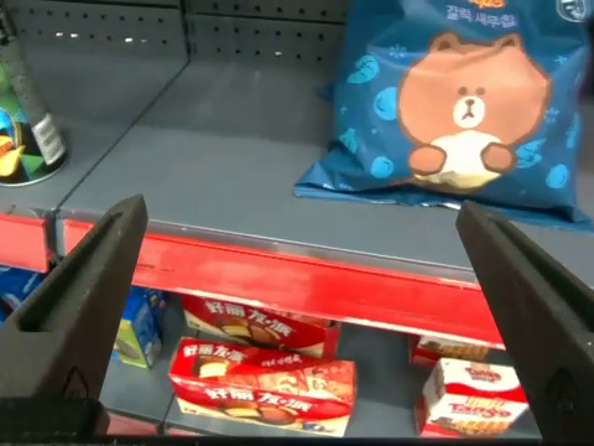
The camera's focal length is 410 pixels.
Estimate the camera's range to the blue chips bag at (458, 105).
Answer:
about 25.2 centimeters
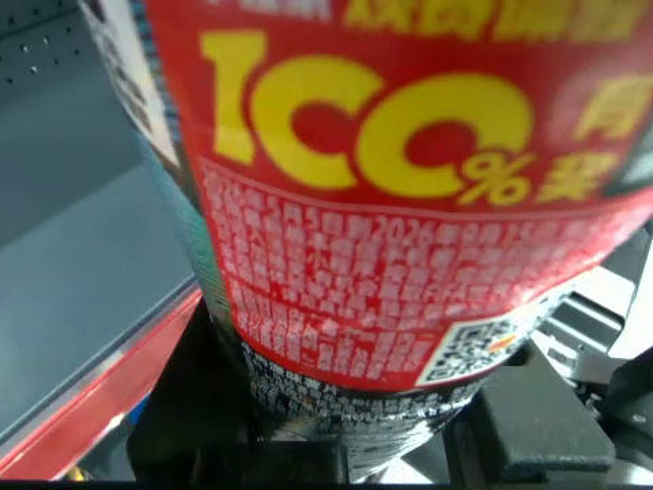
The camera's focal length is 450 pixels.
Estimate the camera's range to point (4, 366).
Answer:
about 25.9 centimeters
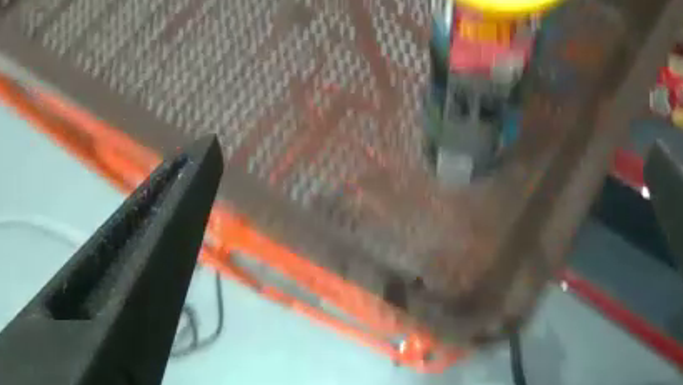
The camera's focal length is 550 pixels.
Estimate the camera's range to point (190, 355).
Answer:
about 107.5 centimeters
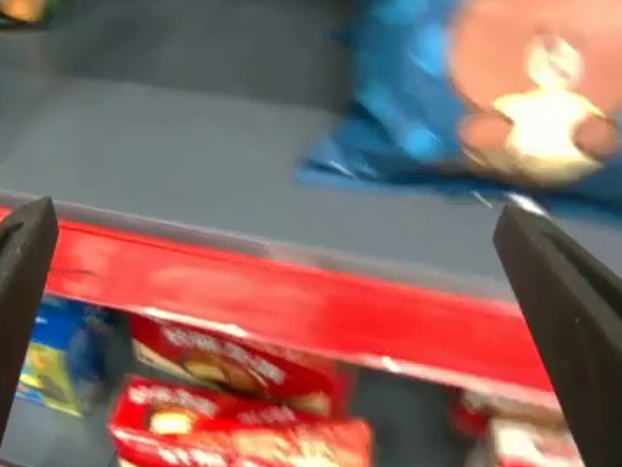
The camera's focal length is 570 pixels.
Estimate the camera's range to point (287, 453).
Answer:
about 49.3 centimeters
